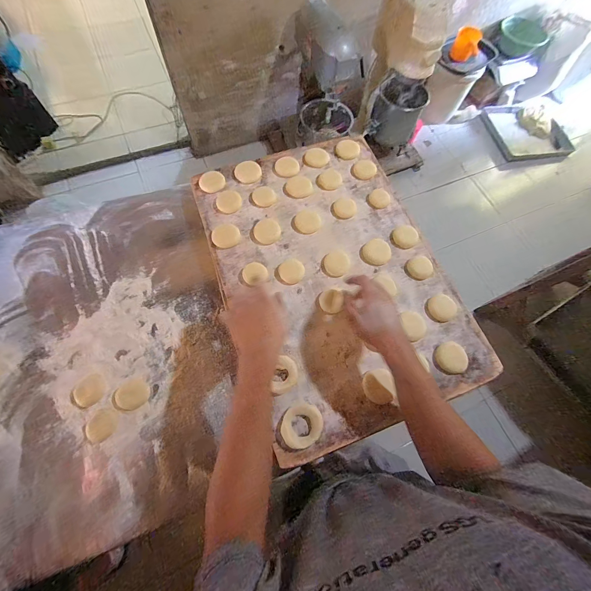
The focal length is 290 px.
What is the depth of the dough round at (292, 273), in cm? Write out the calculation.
Edge pixels: (276, 271), (305, 271)
Actual size: about 5.5 cm
Size in pixels = 305 - 276 = 29 px
Depth = focal length * actual size / size in pixels = 290 * 5.5 / 29 = 55.0 cm
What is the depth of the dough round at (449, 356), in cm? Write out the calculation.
Edge pixels: (433, 358), (468, 358)
Actual size: about 6.2 cm
Size in pixels = 468 - 433 = 35 px
Depth = focal length * actual size / size in pixels = 290 * 6.2 / 35 = 51.4 cm
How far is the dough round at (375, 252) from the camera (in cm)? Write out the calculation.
Edge pixels: (359, 252), (391, 252)
Actual size: about 6.6 cm
Size in pixels = 391 - 359 = 32 px
Depth = focal length * actual size / size in pixels = 290 * 6.6 / 32 = 59.8 cm
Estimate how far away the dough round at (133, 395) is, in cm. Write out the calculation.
Edge pixels: (112, 395), (149, 395)
Actual size: about 6.6 cm
Size in pixels = 149 - 112 = 37 px
Depth = focal length * actual size / size in pixels = 290 * 6.6 / 37 = 51.7 cm
